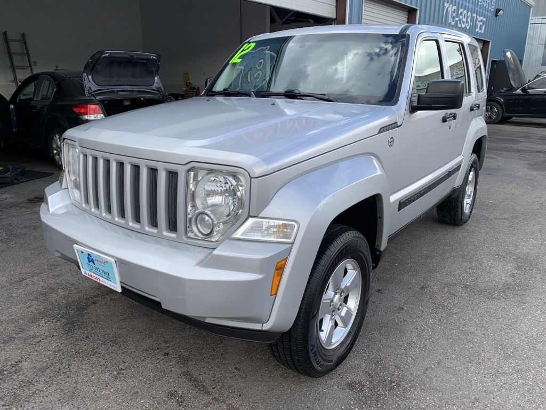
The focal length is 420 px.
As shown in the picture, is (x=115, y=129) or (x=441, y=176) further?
(x=441, y=176)

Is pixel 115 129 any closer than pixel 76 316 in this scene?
Yes

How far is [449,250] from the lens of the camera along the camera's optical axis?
3.96 meters

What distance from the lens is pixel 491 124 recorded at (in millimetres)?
14188

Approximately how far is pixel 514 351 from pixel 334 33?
8.07 feet

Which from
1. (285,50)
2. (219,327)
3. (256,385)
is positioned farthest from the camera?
(285,50)

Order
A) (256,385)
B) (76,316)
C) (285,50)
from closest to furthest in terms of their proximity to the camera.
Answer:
(256,385), (76,316), (285,50)

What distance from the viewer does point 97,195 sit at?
2.25 m

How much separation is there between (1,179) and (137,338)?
4648 mm

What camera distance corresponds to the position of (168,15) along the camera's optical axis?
15.1 metres

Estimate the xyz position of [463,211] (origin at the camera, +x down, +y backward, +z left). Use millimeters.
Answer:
(64, -4398, -1990)

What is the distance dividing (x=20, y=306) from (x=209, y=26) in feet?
44.2

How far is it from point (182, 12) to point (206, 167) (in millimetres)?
15026

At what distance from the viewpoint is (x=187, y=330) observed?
8.69ft

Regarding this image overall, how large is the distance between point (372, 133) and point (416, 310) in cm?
135

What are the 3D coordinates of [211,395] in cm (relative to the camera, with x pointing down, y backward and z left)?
(96, -212, 31)

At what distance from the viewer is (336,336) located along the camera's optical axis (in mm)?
2312

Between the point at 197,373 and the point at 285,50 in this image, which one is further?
the point at 285,50

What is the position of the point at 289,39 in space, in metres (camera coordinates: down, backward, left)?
(-1.32, -3.35, -0.13)

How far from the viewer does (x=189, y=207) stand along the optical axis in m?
1.82

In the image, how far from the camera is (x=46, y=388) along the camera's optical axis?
213 centimetres

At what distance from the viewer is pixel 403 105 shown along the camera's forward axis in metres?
2.69

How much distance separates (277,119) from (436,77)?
175 centimetres
